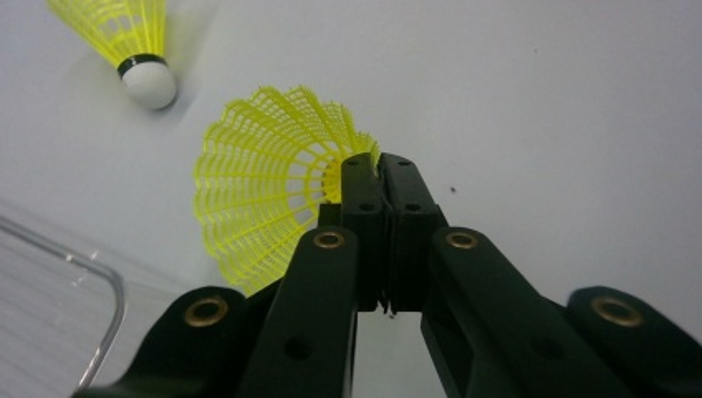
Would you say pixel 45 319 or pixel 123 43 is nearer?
pixel 45 319

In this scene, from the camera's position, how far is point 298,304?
6.0cm

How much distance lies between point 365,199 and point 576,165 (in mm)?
127

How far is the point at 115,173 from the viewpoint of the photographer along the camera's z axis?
199 millimetres

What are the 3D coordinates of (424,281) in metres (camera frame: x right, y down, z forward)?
(0.018, 0.020, 0.085)

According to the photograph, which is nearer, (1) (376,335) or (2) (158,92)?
(1) (376,335)

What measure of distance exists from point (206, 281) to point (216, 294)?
11.4 cm

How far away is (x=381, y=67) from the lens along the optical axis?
0.659 feet

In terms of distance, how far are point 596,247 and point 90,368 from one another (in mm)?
227

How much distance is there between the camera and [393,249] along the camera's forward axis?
0.086 metres

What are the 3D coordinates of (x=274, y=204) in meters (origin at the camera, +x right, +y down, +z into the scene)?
(-0.032, 0.003, 0.154)

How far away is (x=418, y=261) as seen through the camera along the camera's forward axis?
0.278ft

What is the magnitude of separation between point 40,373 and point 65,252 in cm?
5.6

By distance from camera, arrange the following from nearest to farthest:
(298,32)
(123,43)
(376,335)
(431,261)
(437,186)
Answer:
(431,261) → (376,335) → (437,186) → (123,43) → (298,32)

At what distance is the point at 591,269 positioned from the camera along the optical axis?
14.7 centimetres

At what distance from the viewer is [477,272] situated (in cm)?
6.7

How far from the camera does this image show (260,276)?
14.8cm
